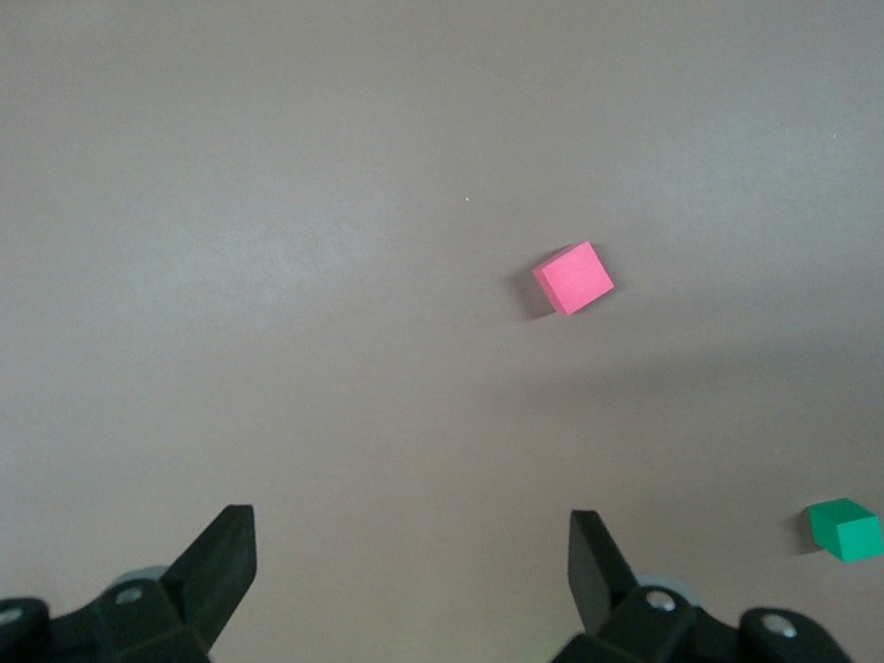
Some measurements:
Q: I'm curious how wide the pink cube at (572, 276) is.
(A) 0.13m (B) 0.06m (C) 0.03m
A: (B)
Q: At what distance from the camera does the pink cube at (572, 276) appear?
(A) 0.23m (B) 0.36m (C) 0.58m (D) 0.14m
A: (C)
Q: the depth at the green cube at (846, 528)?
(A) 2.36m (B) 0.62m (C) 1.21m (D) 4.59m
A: (B)
